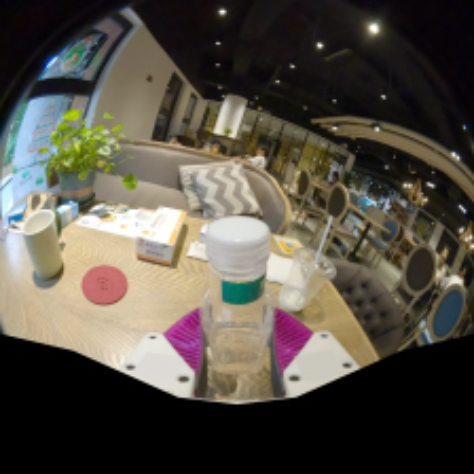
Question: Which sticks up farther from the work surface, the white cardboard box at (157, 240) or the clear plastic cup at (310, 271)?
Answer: The clear plastic cup

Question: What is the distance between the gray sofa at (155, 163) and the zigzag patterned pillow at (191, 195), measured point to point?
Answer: 446 millimetres

